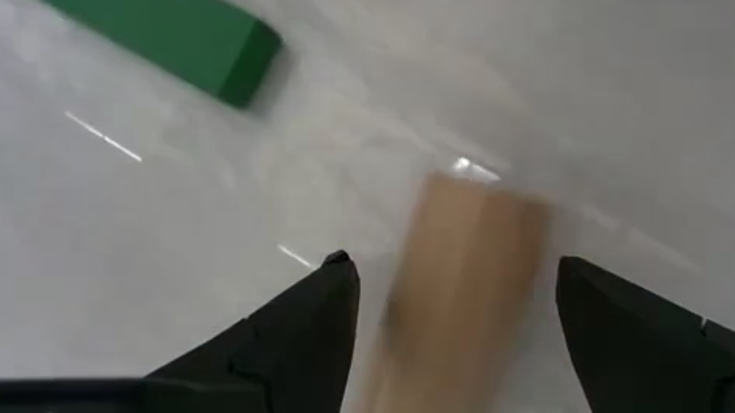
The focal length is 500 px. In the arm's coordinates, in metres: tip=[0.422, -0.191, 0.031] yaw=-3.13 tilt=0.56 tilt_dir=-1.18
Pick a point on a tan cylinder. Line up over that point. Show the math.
Tan cylinder: at (449, 310)
Going straight down, the gripper lands at: (467, 275)
Error right in the image: about -0.004 m
Error up in the image: about -0.008 m
Image right, in the arm's axes = (cos(yaw), sin(yaw)) = (cos(-3.13), sin(-3.13)) = (-1.000, -0.012)
Image up, in the arm's axes = (-sin(yaw), cos(yaw)) = (0.012, -1.000)
Move = error right * image right + error up * image up = -0.004 * (-1.000, -0.012) + (-0.008) * (0.012, -1.000) = (0.004, 0.008) m
Goal = tip + move = (0.422, -0.191) + (0.004, 0.008) = (0.426, -0.183) m
Distance to move = sqrt(0.004^2 + 0.008^2) = 0.009 m
Lined up before moving (within 0.02 m)? 0.009 < 0.02, so yes
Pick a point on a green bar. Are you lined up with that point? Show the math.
Green bar: at (152, 11)
Going straight down, the gripper lands at: (467, 275)
Error right in the image: about -0.087 m
Error up in the image: about 0.075 m
Image right, in the arm's axes = (cos(yaw), sin(yaw)) = (cos(-3.13), sin(-3.13)) = (-1.000, -0.012)
Image up, in the arm's axes = (-sin(yaw), cos(yaw)) = (0.012, -1.000)
Move = error right * image right + error up * image up = -0.087 * (-1.000, -0.012) + 0.075 * (0.012, -1.000) = (0.088, -0.074) m
Goal = tip + move = (0.422, -0.191) + (0.088, -0.074) = (0.510, -0.265) m
Distance to move = sqrt(0.088^2 + (-0.074)^2) = 0.115 m
Lined up (within 0.02 m)? 0.115 >= 0.02, so no
